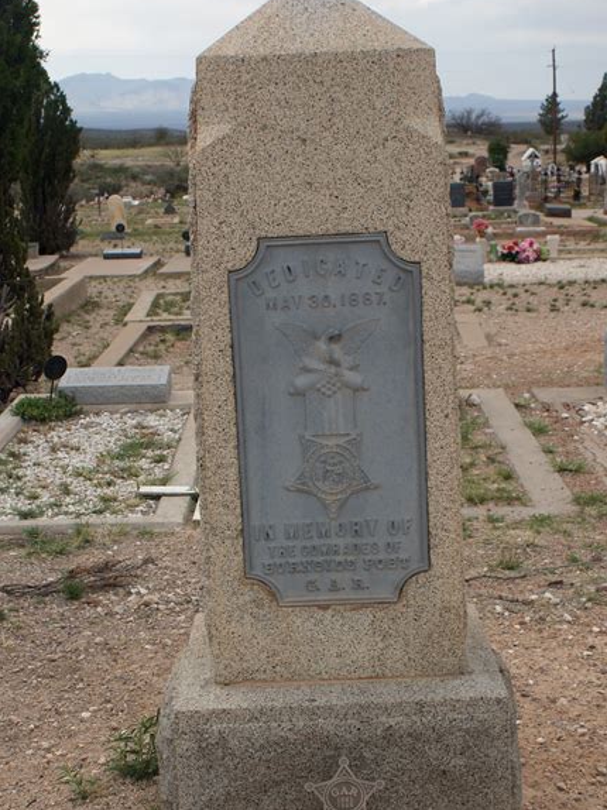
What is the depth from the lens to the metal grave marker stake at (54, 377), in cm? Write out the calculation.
Edges: (67, 362), (49, 398)
Actual span across the view ≈ 33.1 cm
Apparent span = √((67 - 49)² + (398 - 362)²) = 40 px
Focal length ≈ 1200 px
Depth = focal length · actual span / apparent span = 1200 · 33.1 / 40 = 993.0 cm
